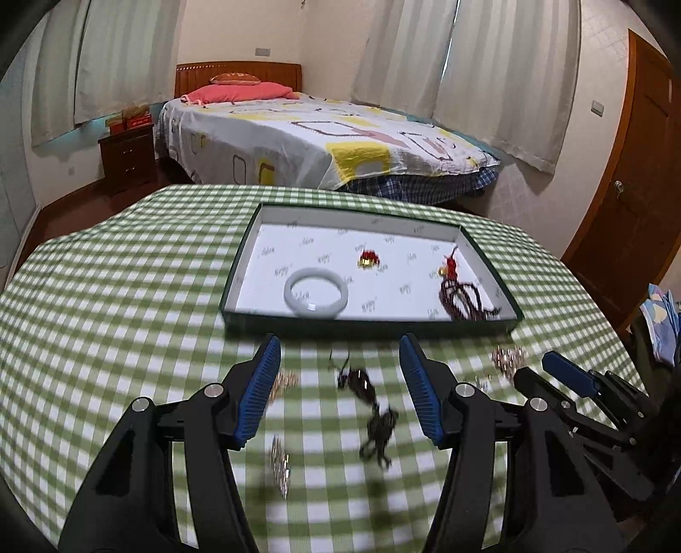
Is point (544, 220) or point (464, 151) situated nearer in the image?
point (464, 151)

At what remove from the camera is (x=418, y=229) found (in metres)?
0.408

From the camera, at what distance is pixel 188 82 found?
149.0cm

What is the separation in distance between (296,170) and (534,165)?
1.479 m

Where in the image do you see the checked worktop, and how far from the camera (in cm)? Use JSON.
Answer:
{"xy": [127, 306], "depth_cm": 22.0}

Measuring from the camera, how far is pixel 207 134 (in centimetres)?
90.7

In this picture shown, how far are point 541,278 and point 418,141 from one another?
0.803 m

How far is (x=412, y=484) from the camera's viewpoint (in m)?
0.145

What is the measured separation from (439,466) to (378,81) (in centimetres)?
227.5

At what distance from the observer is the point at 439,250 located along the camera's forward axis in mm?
397

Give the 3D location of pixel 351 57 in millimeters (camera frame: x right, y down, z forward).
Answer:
(101, -1990, 1790)

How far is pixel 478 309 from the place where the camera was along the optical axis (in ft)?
0.949

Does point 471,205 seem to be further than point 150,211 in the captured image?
Yes

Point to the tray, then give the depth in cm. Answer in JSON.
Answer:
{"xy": [242, 272], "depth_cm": 27.9}

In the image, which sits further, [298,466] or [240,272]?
[240,272]

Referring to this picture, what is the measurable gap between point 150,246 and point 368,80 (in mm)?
2159

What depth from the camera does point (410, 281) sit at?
1.072ft

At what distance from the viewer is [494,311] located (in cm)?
30.2

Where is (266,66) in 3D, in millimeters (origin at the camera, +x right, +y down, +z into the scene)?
(-738, -2068, 1929)
